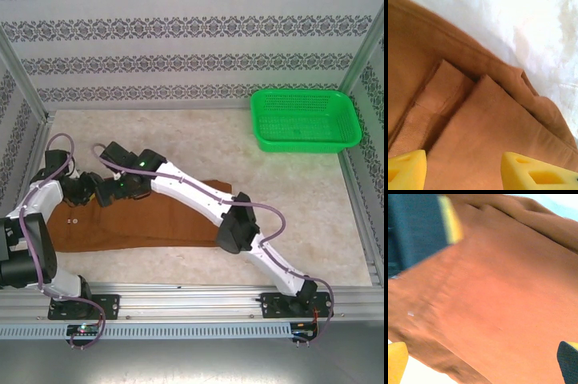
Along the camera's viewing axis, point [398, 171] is 6.6 cm out.
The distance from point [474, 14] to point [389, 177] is 13.8 cm.
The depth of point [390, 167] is 6.8 cm.
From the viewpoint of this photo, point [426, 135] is 13.3 cm away.
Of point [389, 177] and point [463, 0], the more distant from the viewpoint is point [463, 0].
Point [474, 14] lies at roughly 15.2 cm from the camera.
